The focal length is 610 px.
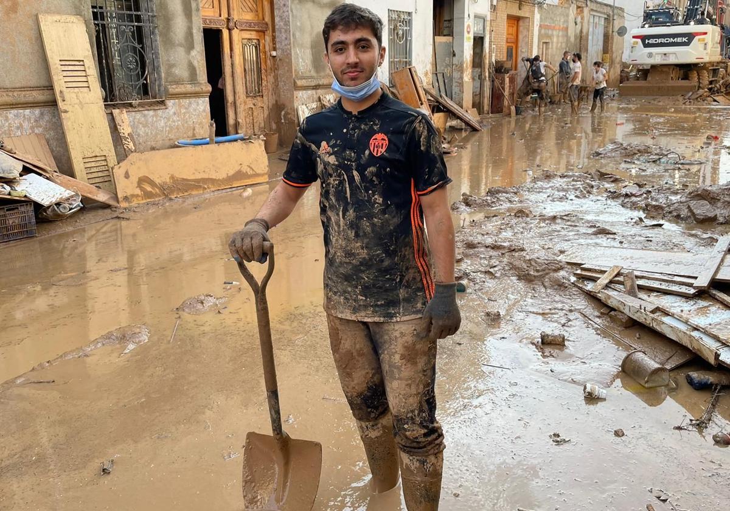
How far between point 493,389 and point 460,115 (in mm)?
12259

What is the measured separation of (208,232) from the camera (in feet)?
21.3

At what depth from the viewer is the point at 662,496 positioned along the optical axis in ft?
8.45

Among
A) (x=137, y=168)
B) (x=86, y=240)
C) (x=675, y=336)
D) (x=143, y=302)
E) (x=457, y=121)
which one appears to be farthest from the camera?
(x=457, y=121)

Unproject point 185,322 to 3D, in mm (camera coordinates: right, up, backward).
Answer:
(-1271, -473, -4305)

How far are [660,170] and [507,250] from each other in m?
5.34

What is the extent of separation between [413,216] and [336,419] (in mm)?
1469

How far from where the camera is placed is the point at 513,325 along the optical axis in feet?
14.0

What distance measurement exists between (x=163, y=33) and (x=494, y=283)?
656 cm

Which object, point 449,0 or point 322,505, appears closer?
point 322,505

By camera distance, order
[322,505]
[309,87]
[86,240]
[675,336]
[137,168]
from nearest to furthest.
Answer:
[322,505] → [675,336] → [86,240] → [137,168] → [309,87]

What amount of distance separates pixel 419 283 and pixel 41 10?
285 inches

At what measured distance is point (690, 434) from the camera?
9.86 feet

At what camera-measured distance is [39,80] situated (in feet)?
24.2

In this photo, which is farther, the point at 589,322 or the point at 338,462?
the point at 589,322

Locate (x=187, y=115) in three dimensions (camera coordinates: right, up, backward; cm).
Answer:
(-275, 218, -942)

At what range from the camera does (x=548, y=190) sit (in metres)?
8.22

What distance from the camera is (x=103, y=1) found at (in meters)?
8.10

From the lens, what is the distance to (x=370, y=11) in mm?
2145

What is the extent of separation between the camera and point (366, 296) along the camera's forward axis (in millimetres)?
2180

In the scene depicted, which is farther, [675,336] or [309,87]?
[309,87]

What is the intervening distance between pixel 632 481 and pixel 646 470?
0.12 metres

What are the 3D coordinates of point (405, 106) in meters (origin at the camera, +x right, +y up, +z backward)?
(0.14, 0.52, -2.11)
